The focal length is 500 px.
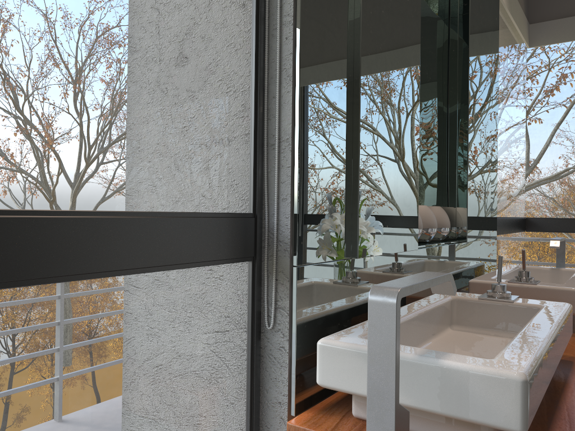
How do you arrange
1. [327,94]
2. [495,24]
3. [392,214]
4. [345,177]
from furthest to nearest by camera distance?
[495,24]
[392,214]
[345,177]
[327,94]

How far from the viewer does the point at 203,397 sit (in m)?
4.50

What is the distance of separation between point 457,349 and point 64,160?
2.48m

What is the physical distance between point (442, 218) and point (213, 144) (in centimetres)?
372

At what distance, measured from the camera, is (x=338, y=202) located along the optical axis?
1087mm

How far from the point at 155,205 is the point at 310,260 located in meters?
4.41

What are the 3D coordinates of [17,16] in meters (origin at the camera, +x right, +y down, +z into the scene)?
(-1.47, -1.06, 2.71)

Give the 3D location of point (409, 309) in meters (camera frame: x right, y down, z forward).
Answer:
(0.29, 0.24, 1.20)

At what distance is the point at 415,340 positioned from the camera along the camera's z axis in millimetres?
1153

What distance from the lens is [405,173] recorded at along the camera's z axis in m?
1.36

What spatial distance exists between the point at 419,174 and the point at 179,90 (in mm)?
3620

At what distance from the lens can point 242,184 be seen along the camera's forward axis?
5.20 metres

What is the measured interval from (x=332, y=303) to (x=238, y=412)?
3653 millimetres

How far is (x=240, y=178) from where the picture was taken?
519 cm

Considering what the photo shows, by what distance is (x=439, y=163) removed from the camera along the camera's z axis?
6.47 ft

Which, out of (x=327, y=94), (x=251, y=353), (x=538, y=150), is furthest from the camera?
(x=538, y=150)

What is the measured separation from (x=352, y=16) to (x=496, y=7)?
5.28 feet

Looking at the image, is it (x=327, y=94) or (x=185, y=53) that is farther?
(x=185, y=53)

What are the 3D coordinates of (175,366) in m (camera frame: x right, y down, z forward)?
(-1.06, 1.48, 4.70)

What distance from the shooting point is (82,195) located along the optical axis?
2887mm

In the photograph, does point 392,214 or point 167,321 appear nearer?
point 392,214

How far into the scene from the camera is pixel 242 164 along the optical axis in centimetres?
519

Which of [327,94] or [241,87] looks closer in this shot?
[327,94]
